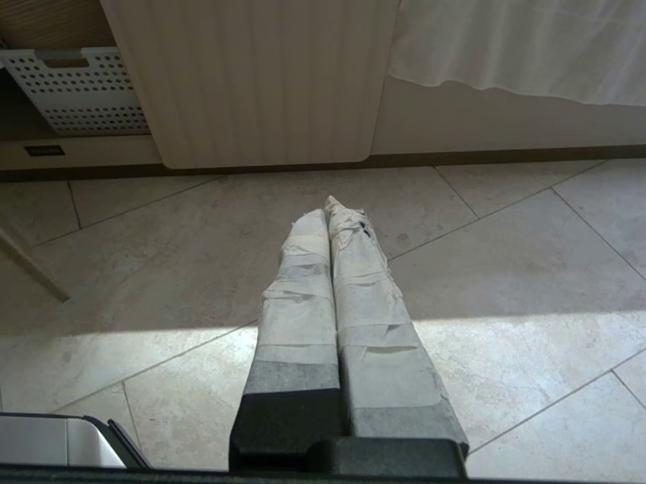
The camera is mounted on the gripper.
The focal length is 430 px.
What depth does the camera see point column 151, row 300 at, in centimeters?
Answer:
Approximately 77.6 cm.
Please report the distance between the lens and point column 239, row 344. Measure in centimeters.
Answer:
Approximately 73.7 cm.
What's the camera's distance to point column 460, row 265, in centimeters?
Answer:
Approximately 83.9 cm.
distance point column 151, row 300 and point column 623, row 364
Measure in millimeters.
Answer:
Approximately 822 mm.
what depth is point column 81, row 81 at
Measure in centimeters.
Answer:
Approximately 76.2 cm.
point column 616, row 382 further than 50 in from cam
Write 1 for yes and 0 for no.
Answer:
0
